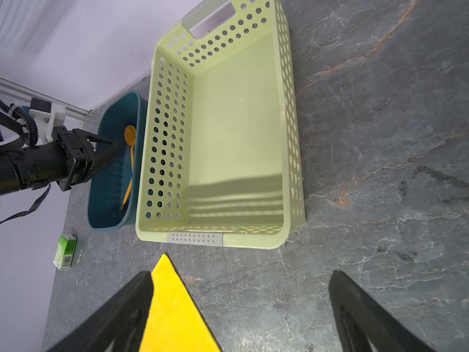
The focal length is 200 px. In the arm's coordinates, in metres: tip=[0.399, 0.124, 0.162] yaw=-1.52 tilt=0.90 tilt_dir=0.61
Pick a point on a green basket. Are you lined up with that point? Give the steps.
Green basket: pixel (217, 240)
Going straight down, the gripper lands at: (314, 249)
Offset right in the picture: about -0.067 m
Offset up in the picture: about 0.012 m
Picture right, in the arm's axes = (cos(yaw), sin(yaw)) = (cos(-1.52), sin(-1.52)) = (0.051, -0.999)
Picture up, in the arm's axes = (-sin(yaw), cos(yaw)) = (0.999, 0.051)
Move = offset right * picture right + offset up * picture up = -0.067 * (0.051, -0.999) + 0.012 * (0.999, 0.051) = (0.009, 0.068) m
Target = tip + move = (0.399, 0.124) + (0.009, 0.068) = (0.408, 0.192) m
Distance to move = sqrt(0.009^2 + 0.068^2) = 0.069 m
Lined up (within 0.02 m)? 0.069 >= 0.02, so no
